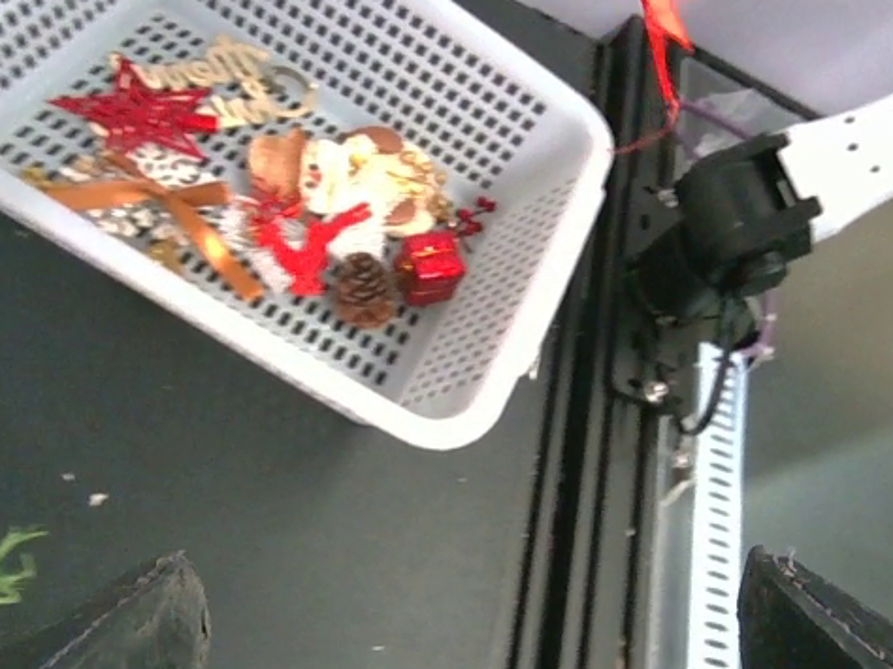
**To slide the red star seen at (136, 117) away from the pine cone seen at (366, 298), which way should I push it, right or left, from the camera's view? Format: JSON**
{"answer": "left"}

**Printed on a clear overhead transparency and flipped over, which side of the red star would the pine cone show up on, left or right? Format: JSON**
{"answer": "left"}

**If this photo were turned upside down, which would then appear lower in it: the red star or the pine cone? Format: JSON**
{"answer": "the red star"}

